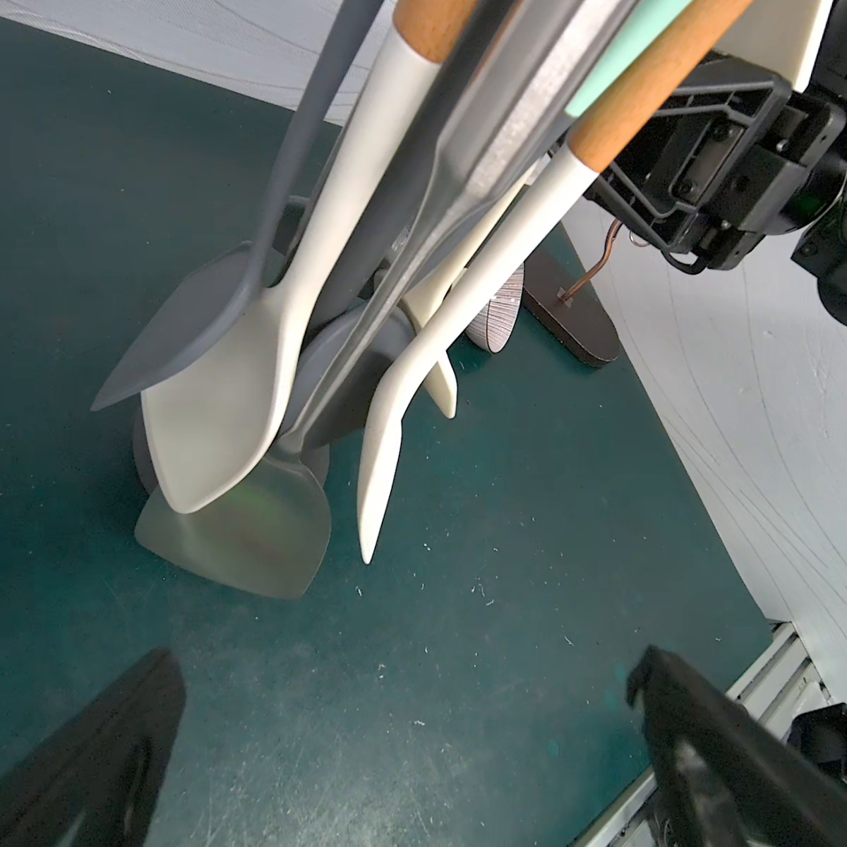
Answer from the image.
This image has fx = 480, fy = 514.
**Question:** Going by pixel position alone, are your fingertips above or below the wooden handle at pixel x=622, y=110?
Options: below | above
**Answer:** below

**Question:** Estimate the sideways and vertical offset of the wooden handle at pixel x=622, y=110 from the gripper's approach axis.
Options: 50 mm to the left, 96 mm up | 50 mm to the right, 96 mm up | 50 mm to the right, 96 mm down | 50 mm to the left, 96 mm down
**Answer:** 50 mm to the right, 96 mm up

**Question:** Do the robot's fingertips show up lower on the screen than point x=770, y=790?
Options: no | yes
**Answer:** no

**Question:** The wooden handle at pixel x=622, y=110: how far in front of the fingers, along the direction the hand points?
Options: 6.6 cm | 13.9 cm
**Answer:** 6.6 cm

